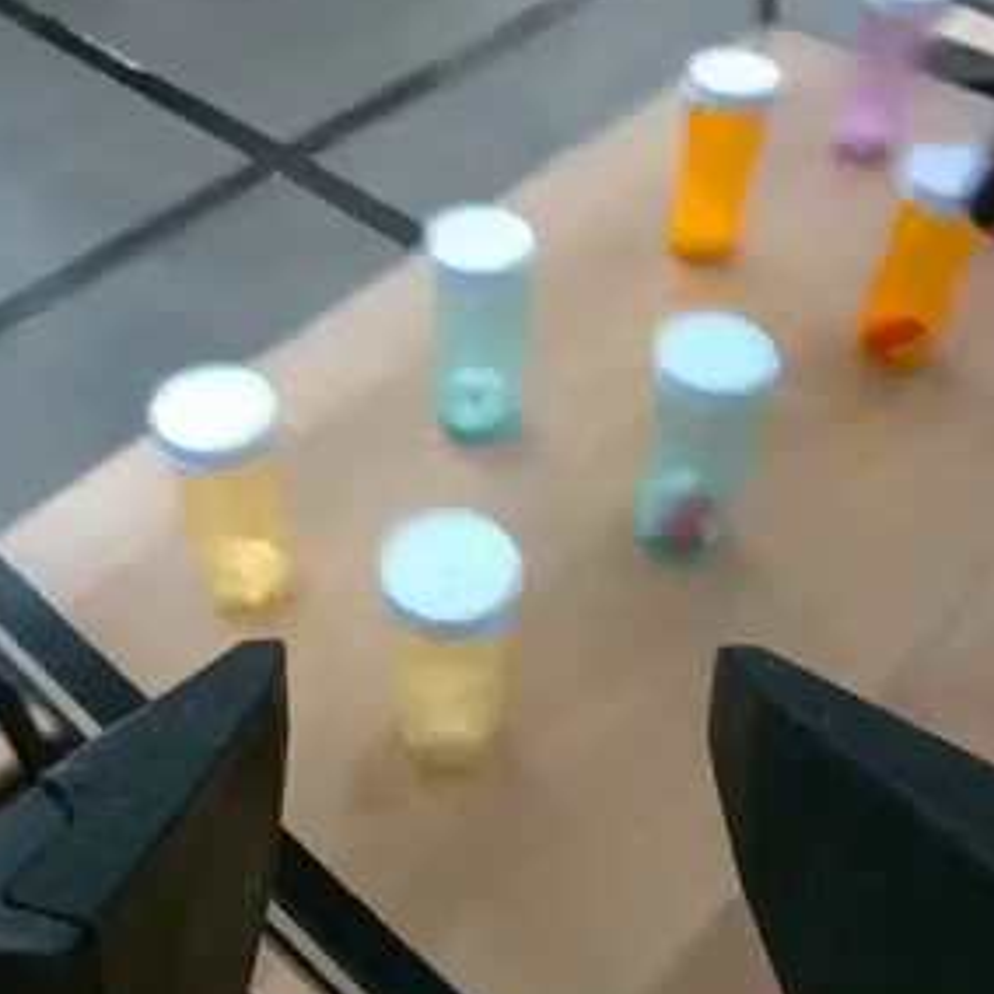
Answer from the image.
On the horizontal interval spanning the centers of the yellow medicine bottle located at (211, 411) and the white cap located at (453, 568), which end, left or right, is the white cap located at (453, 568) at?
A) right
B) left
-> A
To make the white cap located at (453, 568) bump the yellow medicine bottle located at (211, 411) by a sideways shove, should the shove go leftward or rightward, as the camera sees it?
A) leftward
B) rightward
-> A
